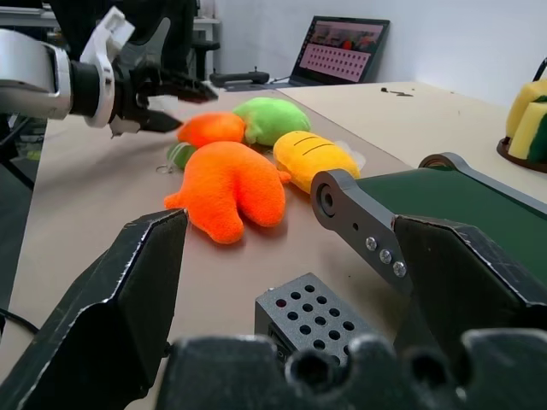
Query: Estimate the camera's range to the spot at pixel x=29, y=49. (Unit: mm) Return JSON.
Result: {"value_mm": 276}
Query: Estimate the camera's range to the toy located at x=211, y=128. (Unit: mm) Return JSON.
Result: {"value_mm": 372}
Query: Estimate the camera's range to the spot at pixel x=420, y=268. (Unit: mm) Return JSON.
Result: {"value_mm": 89}
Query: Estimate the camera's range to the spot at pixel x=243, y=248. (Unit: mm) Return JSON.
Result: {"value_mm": 263}
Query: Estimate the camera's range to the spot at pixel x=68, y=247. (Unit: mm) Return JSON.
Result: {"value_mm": 252}
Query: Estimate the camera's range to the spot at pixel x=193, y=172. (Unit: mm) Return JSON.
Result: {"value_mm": 282}
